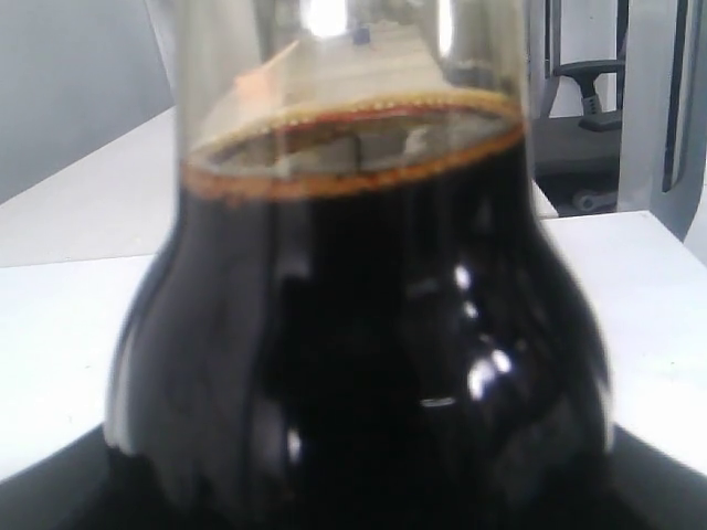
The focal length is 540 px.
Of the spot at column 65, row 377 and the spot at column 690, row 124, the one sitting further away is the spot at column 690, row 124.
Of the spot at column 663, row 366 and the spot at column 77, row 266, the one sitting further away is the spot at column 77, row 266.
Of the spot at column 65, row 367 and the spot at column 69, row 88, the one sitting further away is the spot at column 69, row 88.
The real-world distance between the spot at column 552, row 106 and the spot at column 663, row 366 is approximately 214 centimetres.
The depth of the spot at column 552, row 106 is 223 centimetres.
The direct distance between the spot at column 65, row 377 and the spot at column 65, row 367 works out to 1 centimetre.
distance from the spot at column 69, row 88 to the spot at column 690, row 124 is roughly 141 centimetres
